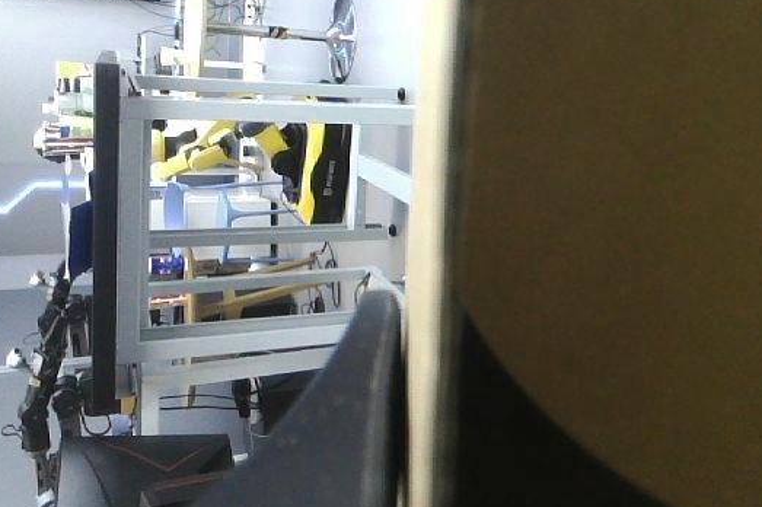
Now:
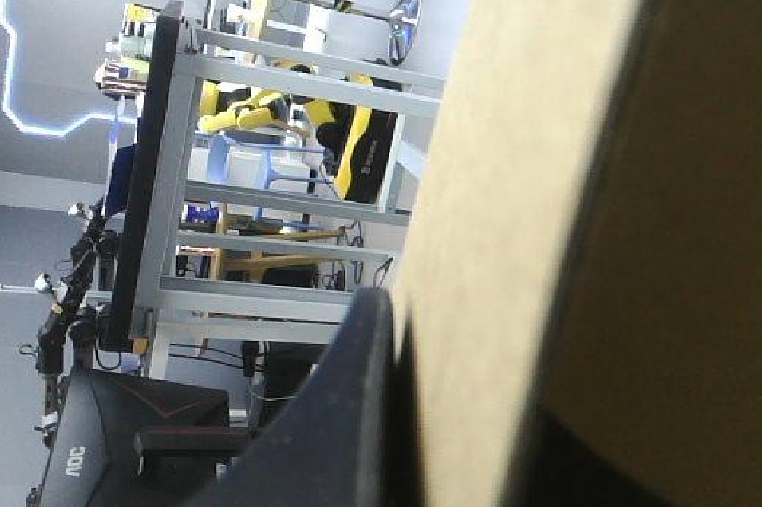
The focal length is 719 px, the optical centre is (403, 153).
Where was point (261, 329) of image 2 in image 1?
[249, 366]
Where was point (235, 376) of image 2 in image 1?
[231, 418]
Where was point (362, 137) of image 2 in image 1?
[318, 160]
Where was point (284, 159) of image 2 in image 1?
[242, 196]
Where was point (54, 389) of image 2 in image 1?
[45, 466]
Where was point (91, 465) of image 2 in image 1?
out of view
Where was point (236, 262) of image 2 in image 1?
[210, 307]
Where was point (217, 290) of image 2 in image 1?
[198, 333]
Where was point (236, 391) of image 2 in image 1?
[235, 433]
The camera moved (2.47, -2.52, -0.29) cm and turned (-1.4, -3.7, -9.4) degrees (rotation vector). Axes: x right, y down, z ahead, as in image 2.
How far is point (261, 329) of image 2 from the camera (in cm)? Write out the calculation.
Same point in image 1: (249, 366)
Lens distortion: small
Without the rotation = (249, 366) rotated by (1.4, 3.7, 9.4) degrees = (267, 321)
Disparity in y = 321 - 329 = -8 px, too small to triangulate
Depth by eye ~ 212.5 cm
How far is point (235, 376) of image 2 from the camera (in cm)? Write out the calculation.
Same point in image 1: (231, 418)
Lens distortion: small
Without the rotation = (231, 418) rotated by (1.4, 3.7, 9.4) degrees = (242, 367)
Disparity in y = 367 - 376 = -9 px, too small to triangulate
Depth by eye ~ 292.6 cm
